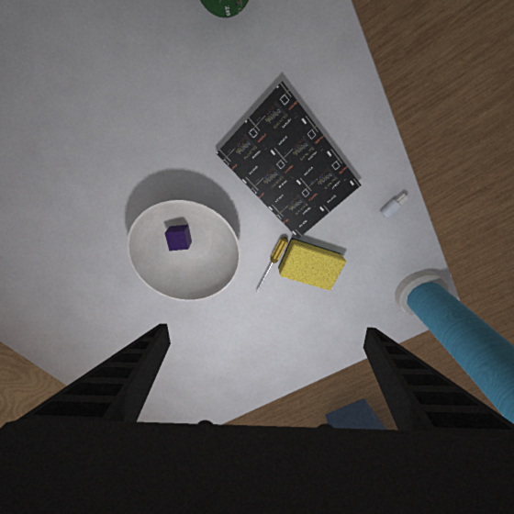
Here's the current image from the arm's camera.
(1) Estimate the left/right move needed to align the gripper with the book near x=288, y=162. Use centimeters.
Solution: Approximately 3.0 centimeters to the right.
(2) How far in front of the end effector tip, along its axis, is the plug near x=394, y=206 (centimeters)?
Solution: I'd say 30.3 centimeters.
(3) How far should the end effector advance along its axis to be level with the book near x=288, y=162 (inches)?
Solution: Approximately 11.3 inches.
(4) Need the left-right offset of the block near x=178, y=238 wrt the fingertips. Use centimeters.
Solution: 13.1 centimeters to the left or so.
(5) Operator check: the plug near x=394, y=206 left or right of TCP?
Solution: The plug near x=394, y=206? right.
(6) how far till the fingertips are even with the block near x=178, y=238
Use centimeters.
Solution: Still 25.8 centimeters.
